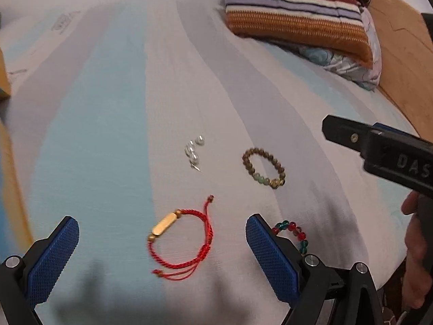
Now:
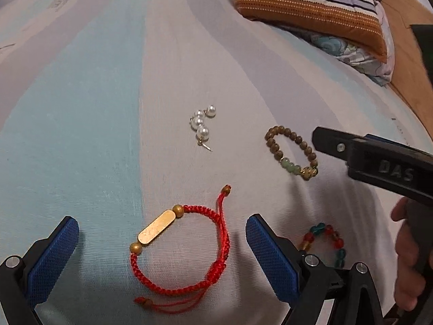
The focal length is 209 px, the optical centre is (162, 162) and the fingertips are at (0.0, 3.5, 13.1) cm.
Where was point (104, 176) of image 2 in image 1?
[126, 191]
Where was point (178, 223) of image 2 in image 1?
[178, 222]
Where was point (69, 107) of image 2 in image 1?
[92, 138]
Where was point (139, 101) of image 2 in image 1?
[146, 132]
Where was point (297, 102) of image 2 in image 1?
[274, 124]
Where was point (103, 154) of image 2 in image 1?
[123, 175]
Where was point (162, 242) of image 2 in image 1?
[167, 234]
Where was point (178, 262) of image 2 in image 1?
[179, 247]
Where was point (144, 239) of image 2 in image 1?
[156, 232]
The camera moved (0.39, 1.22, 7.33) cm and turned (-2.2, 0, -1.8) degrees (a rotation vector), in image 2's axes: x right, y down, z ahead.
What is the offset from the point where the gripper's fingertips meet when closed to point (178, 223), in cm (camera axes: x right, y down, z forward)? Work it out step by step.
Match in image 1: (178, 222)
Lens distortion: too large to triangulate
Estimated depth ≈ 13.7 cm
Right of the camera ≈ 1.1 cm
Down from the camera ≈ 4.2 cm
From the fingertips = (right, down, depth) − fingertips = (1.1, 4.2, 13.7) − (0.0, 3.5, 13.1) = (1.1, 0.7, 0.6) cm
If I closed now, would that point be between the fingertips? yes
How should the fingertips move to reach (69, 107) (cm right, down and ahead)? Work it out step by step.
Match in image 1: (92, 138)
Lens distortion: too large to triangulate
Estimated depth ≈ 19.9 cm
Right of the camera ≈ -9.7 cm
Down from the camera ≈ -5.7 cm
From the fingertips = (right, down, depth) − fingertips = (-9.7, -5.7, 19.9) − (0.0, 3.5, 13.1) = (-9.7, -9.2, 6.8) cm
If I closed now, would that point be between the fingertips? no
